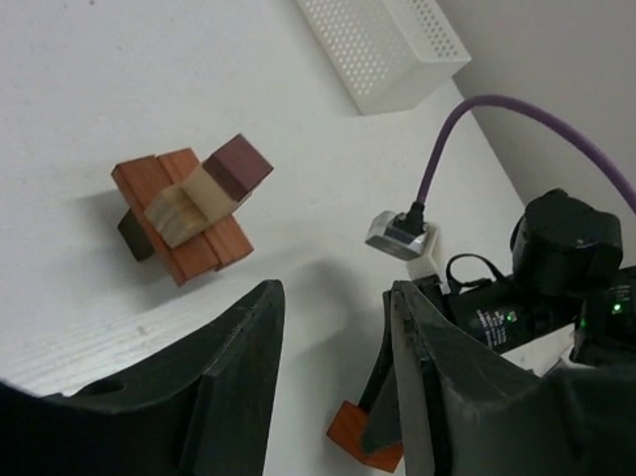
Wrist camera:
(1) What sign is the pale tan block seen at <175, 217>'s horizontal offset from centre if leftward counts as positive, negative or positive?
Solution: positive
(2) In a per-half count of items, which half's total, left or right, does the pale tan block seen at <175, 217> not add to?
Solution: right
